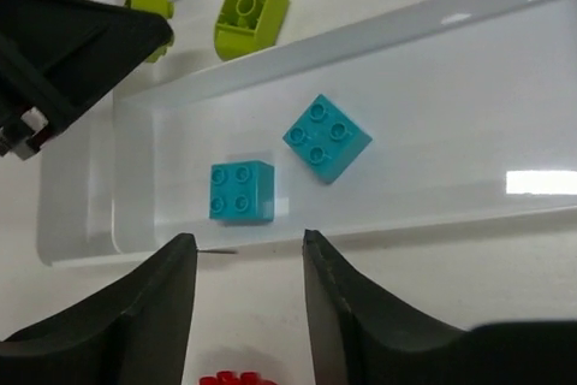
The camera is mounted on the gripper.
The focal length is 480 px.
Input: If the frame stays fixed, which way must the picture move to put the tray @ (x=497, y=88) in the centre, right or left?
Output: Left.
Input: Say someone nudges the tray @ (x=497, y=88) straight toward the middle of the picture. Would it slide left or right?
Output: Left.
